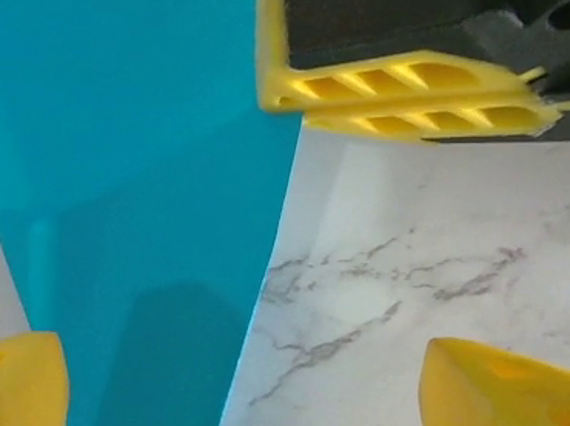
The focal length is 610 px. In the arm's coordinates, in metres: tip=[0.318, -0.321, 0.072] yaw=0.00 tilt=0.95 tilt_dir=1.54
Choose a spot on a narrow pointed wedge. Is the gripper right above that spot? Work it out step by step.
Narrow pointed wedge: at (117, 169)
Going straight down, the gripper lands at: (235, 400)
Gap right in the image: about -0.030 m
Gap up in the image: about 0.051 m
Image right, in the arm's axes = (cos(yaw), sin(yaw)) = (cos(0.00), sin(0.00)) = (1.000, 0.000)
Image up, in the arm's axes = (-sin(yaw), cos(yaw)) = (0.000, 1.000)
Move = gap right * image right + gap up * image up = -0.030 * (1.000, 0.000) + 0.051 * (0.000, 1.000) = (-0.030, 0.051) m
New position = tip + move = (0.318, -0.321) + (-0.030, 0.051) = (0.288, -0.270) m
Length of the move = sqrt((-0.030)^2 + 0.051^2) = 0.059 m
Lined up (within 0.02 m)? 0.059 >= 0.02, so no
